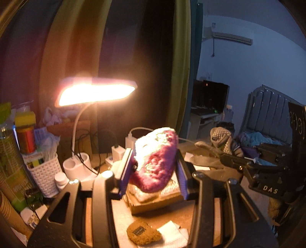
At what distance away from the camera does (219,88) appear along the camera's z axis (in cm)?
157.8

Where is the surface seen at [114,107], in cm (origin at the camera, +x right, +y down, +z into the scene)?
(-23.9, -10.3, 71.6)

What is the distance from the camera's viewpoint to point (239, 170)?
0.378ft

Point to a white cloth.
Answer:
(176,234)

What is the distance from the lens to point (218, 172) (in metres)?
0.139

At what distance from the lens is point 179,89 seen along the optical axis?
938 millimetres

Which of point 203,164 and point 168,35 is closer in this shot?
point 203,164

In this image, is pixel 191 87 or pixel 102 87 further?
pixel 191 87

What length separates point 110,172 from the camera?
76 millimetres

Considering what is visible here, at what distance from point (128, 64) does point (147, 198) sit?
0.826 meters

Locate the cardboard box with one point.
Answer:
(153, 205)

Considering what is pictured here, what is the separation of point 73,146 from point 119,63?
2.237 ft

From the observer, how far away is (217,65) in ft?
5.561

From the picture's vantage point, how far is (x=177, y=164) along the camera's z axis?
0.097 m

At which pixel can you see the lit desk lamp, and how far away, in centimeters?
(95,92), 15.0 centimeters

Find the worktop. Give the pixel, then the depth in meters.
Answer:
[118, 217], 0.205 meters

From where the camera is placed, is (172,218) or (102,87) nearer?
(102,87)

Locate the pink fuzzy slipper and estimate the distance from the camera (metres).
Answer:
(156, 162), 0.098 metres

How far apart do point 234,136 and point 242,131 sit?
0.199 m

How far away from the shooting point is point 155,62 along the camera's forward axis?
0.898 meters

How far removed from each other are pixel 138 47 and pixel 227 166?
93.4 centimetres

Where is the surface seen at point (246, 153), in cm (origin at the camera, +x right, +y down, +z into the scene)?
(15.5, 5.0, 14.1)
